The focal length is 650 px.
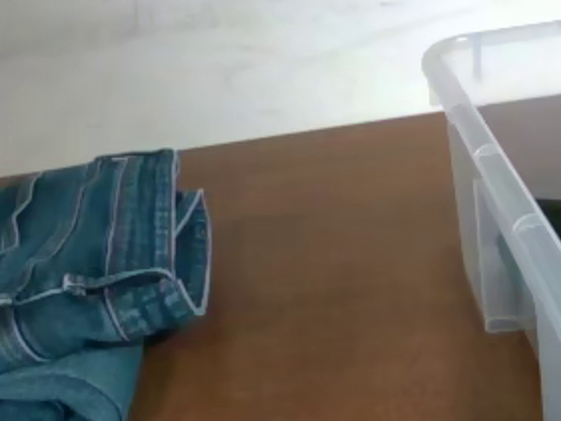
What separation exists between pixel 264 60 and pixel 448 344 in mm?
342

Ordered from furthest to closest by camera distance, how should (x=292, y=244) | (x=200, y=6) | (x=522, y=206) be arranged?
(x=200, y=6) > (x=292, y=244) > (x=522, y=206)

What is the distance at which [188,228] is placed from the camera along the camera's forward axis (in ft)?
1.295

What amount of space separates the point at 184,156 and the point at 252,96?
87 mm

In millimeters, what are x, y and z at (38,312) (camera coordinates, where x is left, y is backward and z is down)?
(123, -322, 52)

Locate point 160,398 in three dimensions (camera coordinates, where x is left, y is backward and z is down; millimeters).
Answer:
(65, -346, 102)

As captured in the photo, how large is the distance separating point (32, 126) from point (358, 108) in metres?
0.319

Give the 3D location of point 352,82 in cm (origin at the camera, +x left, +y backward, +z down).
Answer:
(-6.6, -61.0, -11.8)

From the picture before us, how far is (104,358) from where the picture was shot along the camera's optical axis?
12.89 inches

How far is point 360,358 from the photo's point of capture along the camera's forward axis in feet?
1.155

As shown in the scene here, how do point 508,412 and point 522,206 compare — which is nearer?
point 522,206

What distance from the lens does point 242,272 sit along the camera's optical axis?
44.1 centimetres

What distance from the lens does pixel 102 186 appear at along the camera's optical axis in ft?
1.410

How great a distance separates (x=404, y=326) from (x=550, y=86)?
0.498 ft

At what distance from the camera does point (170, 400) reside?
1.127 feet

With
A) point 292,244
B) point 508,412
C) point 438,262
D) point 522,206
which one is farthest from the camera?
point 292,244

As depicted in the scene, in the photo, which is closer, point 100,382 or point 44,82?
point 100,382

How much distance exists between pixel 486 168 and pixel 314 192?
0.945 ft

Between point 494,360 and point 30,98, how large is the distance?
1.600 feet

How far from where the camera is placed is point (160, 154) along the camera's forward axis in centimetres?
45.4

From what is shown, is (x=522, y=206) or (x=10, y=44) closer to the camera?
(x=522, y=206)

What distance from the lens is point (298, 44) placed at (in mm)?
593

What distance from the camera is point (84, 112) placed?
0.625 metres
